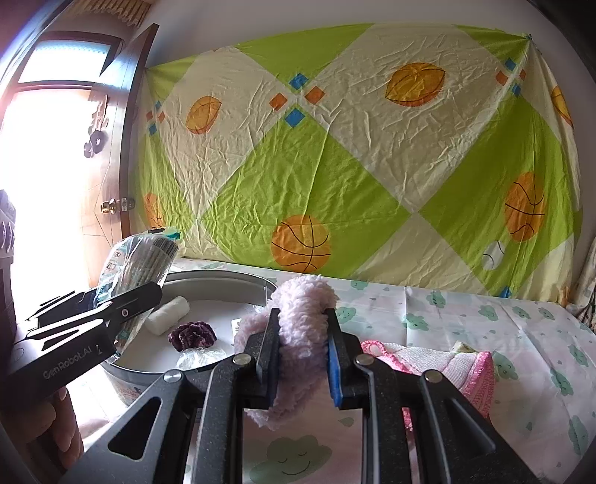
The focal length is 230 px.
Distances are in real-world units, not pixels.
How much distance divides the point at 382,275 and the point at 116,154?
1049 millimetres

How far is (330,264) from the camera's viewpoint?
0.530 m

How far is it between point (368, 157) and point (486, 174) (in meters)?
0.269

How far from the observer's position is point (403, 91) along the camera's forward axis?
0.352 metres

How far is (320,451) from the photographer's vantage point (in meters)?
0.136

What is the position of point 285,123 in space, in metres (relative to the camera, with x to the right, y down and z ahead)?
(-0.034, -0.302, 0.458)

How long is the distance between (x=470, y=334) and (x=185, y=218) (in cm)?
76.2

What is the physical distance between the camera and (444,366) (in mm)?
139

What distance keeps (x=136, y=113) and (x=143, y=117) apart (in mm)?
79

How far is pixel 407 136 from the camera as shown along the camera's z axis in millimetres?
379

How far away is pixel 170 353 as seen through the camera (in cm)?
24.1

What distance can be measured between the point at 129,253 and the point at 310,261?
0.427 metres

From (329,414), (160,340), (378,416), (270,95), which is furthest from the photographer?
(270,95)

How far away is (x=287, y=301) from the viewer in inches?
4.48

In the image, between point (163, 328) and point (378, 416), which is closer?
point (378, 416)

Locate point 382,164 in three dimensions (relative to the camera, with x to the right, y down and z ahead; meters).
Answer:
(0.164, -0.186, 0.414)

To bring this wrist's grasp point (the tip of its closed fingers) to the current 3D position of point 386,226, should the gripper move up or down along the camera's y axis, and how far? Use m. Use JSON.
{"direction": "up", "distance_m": 0.099}

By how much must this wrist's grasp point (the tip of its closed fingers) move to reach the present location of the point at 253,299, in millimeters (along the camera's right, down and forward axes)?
(-79, 34, 243)

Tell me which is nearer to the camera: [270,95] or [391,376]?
[391,376]

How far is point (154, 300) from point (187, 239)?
23.00 inches

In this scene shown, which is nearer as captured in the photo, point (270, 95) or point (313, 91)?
point (313, 91)

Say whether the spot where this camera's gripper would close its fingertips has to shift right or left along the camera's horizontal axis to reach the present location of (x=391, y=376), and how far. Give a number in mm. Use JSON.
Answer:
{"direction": "right", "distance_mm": 29}

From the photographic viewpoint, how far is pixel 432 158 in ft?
1.231

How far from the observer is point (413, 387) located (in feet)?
0.206

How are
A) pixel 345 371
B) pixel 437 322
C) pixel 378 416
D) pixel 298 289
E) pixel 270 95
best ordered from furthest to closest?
pixel 270 95 → pixel 437 322 → pixel 298 289 → pixel 345 371 → pixel 378 416

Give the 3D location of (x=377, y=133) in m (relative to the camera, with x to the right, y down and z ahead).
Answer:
(0.157, -0.250, 0.399)

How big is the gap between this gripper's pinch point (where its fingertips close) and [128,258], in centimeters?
14.2
